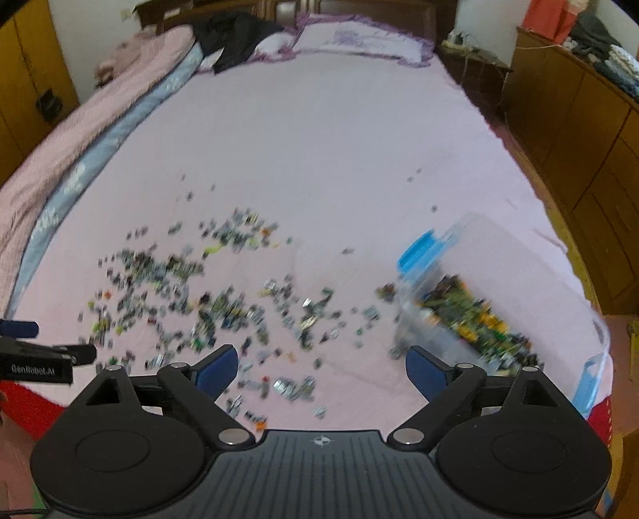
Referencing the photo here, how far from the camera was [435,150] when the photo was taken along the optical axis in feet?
2.293

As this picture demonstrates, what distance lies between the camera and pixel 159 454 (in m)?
0.045

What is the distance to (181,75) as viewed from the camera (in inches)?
43.04

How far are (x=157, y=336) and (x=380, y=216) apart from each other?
1.484 feet

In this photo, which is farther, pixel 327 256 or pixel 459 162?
pixel 459 162

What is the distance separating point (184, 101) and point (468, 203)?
1.115 metres

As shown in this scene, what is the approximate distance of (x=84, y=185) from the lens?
67.2 cm

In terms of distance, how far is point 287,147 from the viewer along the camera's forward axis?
2.275 ft

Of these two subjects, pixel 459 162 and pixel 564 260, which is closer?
pixel 564 260

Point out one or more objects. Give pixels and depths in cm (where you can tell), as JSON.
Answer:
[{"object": "wooden cabinet", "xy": [579, 140]}, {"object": "pink bedsheet", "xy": [320, 140], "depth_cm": 71.1}, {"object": "clear plastic box", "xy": [499, 280]}]

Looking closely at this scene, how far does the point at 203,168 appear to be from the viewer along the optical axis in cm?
65.6

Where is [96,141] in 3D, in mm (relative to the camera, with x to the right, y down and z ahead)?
(-789, -479, 721)

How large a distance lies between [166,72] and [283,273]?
1314mm

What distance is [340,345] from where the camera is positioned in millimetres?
417

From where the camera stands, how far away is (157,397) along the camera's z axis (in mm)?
76

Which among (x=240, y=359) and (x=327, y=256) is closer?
(x=240, y=359)

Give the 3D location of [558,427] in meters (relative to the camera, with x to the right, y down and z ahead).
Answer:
(0.056, 0.036, 0.048)

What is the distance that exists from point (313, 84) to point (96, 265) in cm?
94.8
